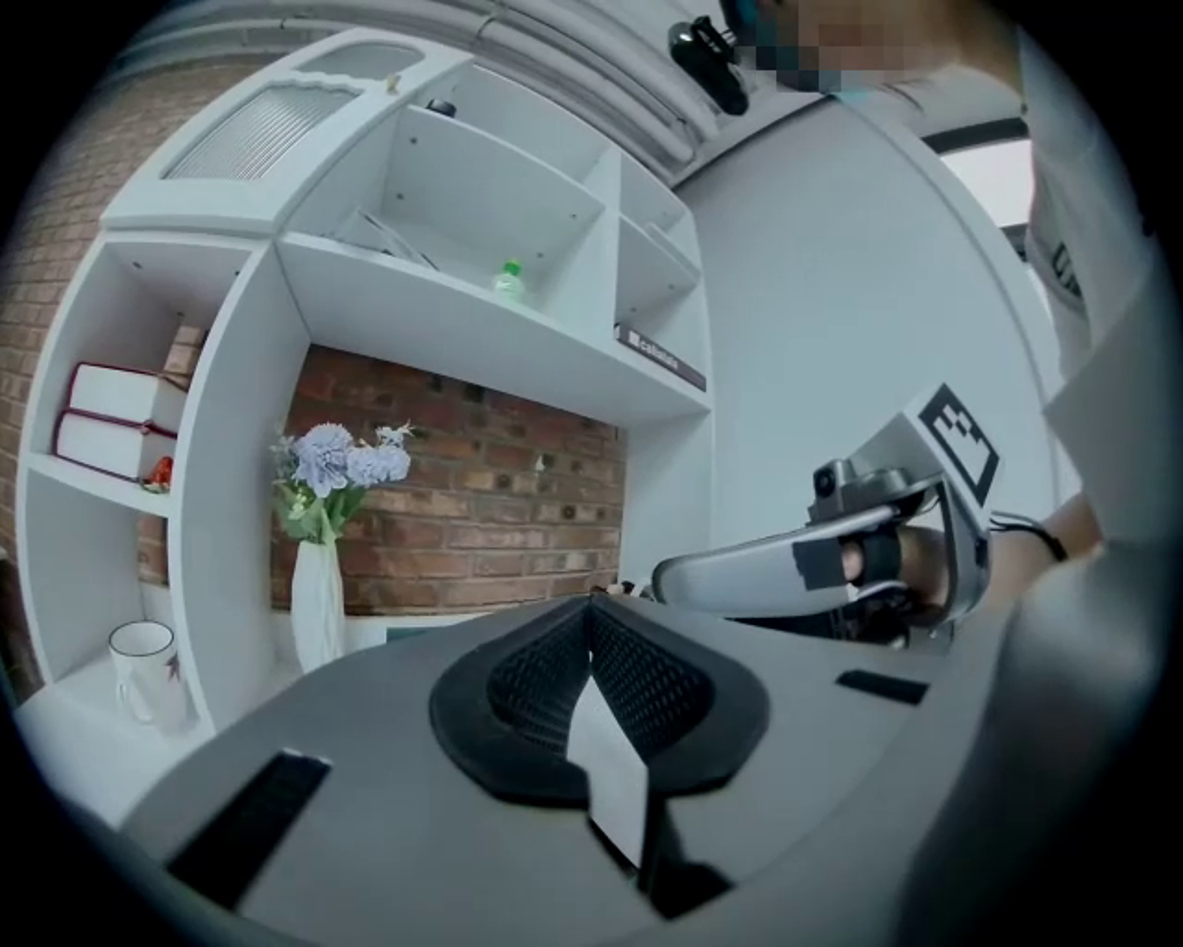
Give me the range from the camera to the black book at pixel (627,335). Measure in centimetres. 38.8
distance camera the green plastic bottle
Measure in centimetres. 42.3
